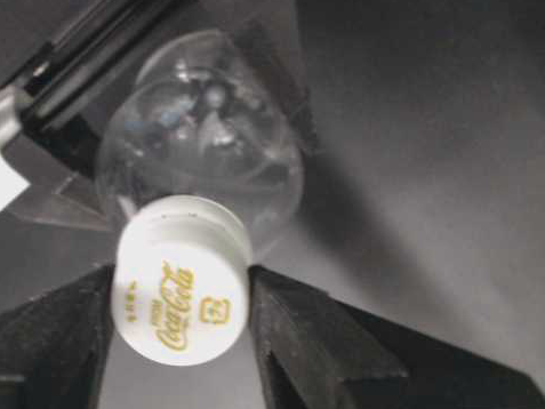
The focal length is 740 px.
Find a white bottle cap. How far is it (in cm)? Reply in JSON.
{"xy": [181, 295], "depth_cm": 17.0}
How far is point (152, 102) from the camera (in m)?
0.223
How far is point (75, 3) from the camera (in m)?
0.135
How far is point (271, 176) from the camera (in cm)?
22.2
